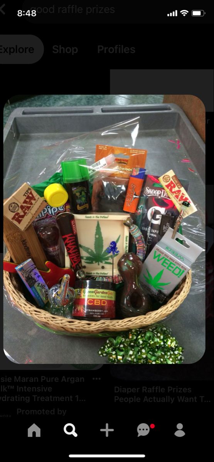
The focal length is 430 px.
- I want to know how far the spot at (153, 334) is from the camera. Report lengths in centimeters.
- 74.2 cm
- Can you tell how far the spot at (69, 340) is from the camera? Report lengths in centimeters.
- 82.3 cm
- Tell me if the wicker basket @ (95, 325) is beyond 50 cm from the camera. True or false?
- true
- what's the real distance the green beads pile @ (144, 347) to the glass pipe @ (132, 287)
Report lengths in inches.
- 4.3 in
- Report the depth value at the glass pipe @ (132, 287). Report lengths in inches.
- 30.7 in
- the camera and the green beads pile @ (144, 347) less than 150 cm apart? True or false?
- true
